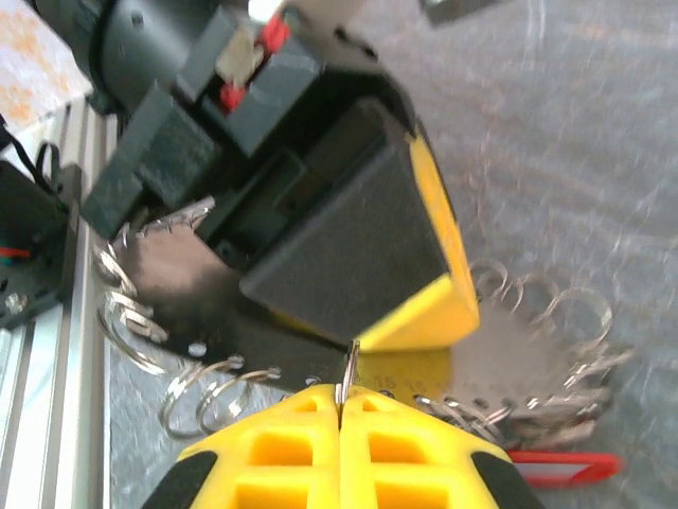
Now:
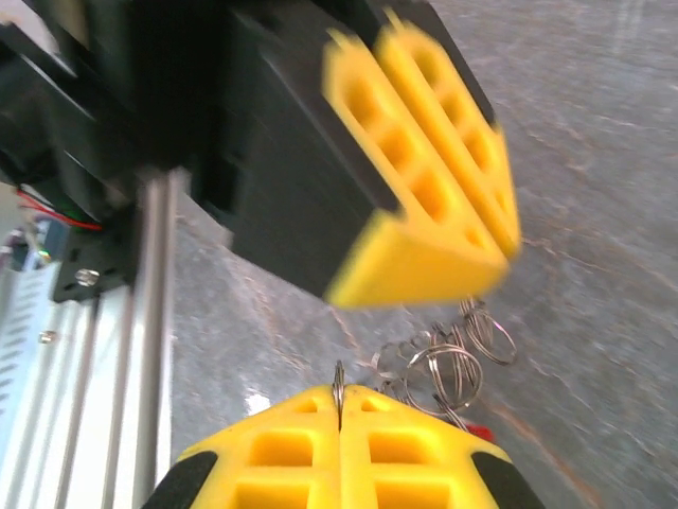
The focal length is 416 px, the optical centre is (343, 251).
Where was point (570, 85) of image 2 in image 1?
[475, 43]
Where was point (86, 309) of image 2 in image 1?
[18, 338]
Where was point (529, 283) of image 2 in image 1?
[457, 216]
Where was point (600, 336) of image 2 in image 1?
[530, 248]
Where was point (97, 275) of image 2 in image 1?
[28, 298]
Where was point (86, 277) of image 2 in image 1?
[16, 300]
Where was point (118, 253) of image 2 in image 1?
[49, 274]
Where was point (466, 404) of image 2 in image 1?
hidden
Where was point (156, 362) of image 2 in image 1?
[94, 371]
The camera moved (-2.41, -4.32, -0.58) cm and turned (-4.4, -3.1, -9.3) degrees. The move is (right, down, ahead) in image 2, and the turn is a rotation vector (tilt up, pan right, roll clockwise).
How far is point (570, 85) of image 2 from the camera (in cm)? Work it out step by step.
Same point in image 1: (475, 43)
Lens distortion: small
Without the rotation = (475, 43) rotated by (4.4, 3.1, 9.3) degrees = (543, 24)
Disparity in y = 24 − 85 = -61 px
Pixels from centre = 24 − 251 = -227 px
Depth = (focal length × move down − pixels from centre × move ahead) / disparity = (416 × (-4.32) − (-227) × (-0.58)) / (-61) = (-1797.12 − 131.66) / (-61) = -1928.78 / (-61) = 31.6 cm
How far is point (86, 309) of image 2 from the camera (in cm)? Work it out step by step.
Same point in image 1: (18, 338)
Lens distortion: small
Without the rotation = (18, 338) rotated by (4.4, 3.1, 9.3) degrees = (48, 253)
Disparity in y = 253 − 309 = -56 px
Pixels from centre = 253 − 251 = 2 px
Depth = (focal length × move down − pixels from centre × move ahead) / disparity = (416 × (-4.32) − 2 × (-0.58)) / (-56) = (-1797.12 − (-1.16)) / (-56) = -1795.96 / (-56) = 32.1 cm
